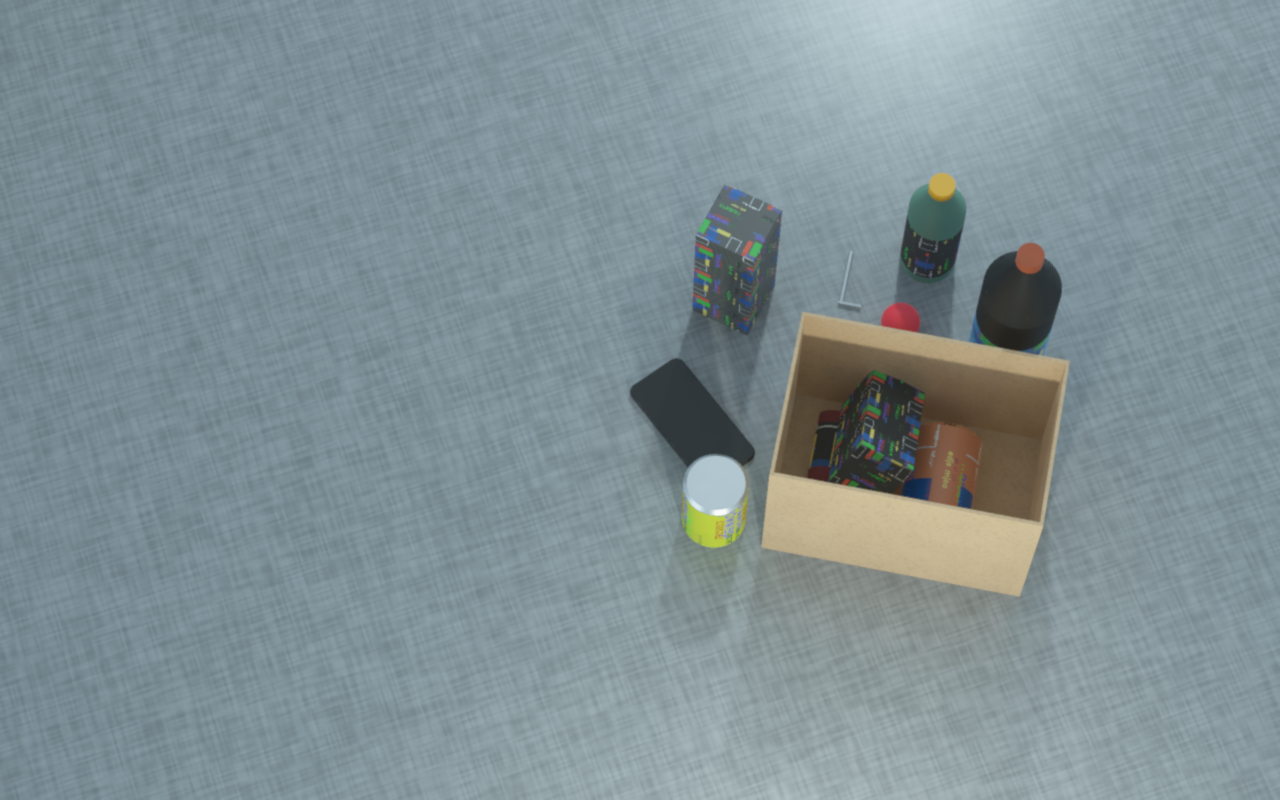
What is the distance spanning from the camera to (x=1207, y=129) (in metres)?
3.833

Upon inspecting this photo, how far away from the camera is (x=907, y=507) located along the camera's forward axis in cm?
341.6

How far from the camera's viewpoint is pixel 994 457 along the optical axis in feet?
11.992

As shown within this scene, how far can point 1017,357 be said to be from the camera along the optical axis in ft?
11.405

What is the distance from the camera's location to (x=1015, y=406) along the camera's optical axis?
3594 mm

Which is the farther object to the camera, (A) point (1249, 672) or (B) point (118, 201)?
(B) point (118, 201)

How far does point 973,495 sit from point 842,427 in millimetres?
168

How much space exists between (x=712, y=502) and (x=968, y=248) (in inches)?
19.63

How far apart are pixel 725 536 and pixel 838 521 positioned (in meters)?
0.153

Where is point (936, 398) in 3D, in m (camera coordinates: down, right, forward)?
(-0.002, 0.341, 3.618)

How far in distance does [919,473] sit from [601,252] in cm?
48.8

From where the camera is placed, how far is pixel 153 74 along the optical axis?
3.857 meters

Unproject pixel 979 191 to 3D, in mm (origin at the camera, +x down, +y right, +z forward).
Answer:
(-252, 410, 3798)

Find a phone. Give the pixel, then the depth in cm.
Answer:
[689, 415], 366.9 cm

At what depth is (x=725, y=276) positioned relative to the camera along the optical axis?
3606mm

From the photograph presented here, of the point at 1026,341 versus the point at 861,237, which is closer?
the point at 1026,341

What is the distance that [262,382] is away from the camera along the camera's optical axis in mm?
3692

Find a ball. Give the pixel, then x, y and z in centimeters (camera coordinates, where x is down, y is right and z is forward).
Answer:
[901, 317], at (-9.7, 30.6, 367.9)
